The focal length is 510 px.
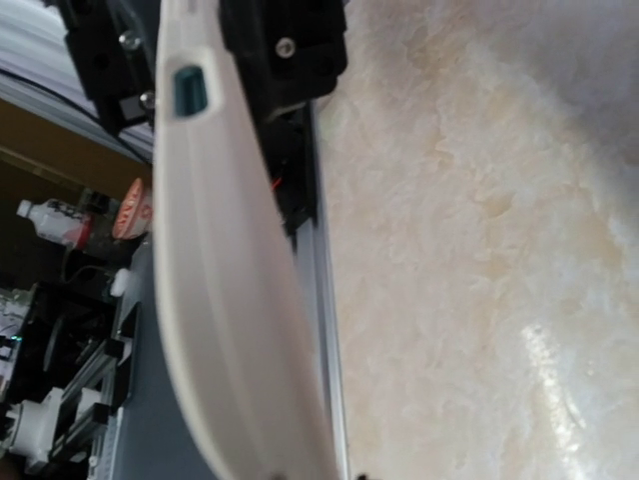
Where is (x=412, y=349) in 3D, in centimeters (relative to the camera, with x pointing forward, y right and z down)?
(28.5, 5.6, 6.2)

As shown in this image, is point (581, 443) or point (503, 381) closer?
point (581, 443)

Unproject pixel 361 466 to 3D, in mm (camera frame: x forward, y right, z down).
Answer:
(281, 28, 131)

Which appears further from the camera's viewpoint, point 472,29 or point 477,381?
point 472,29

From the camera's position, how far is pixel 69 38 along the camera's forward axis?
16.4 cm

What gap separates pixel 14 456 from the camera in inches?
35.36

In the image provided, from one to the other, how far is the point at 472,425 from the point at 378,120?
0.847 ft

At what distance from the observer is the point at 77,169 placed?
5.068 ft

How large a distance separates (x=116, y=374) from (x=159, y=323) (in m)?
0.141

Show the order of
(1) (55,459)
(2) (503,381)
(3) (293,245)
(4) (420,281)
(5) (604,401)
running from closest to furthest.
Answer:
(5) (604,401) < (2) (503,381) < (4) (420,281) < (3) (293,245) < (1) (55,459)

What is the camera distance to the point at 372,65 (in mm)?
454

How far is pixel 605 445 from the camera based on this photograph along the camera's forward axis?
17.8 cm

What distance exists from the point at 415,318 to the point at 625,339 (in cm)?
12.5

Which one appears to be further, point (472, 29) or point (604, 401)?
point (472, 29)

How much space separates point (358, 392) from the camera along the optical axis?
0.308 metres

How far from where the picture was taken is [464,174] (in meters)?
0.305

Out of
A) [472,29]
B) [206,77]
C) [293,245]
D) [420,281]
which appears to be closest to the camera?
[206,77]

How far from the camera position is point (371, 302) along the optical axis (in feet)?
1.088

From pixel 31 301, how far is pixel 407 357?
10.427 feet

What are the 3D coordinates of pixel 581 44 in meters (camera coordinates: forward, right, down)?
(0.261, 0.153, -0.112)

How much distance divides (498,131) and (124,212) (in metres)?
0.735

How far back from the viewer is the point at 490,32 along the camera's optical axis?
33.1 centimetres

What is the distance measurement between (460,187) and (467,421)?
0.454 feet
